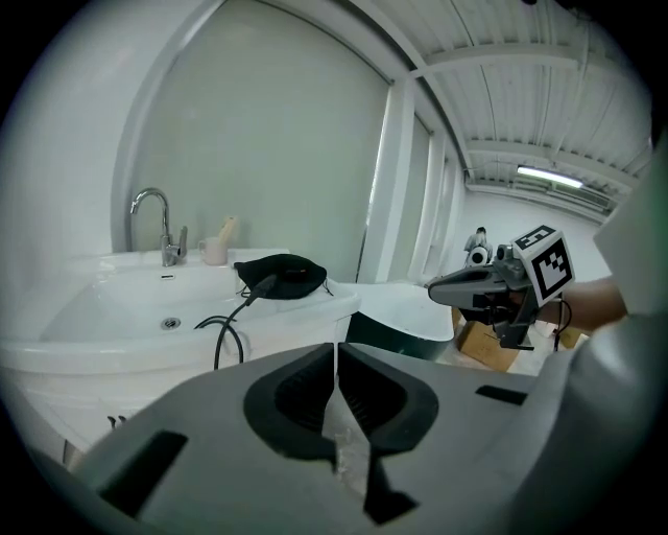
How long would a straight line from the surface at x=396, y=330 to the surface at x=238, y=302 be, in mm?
559
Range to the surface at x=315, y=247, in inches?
41
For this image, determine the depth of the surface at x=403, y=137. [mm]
1035
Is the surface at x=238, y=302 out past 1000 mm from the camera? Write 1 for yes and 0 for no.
0
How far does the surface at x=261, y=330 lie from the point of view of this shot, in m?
0.25
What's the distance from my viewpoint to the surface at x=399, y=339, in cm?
50
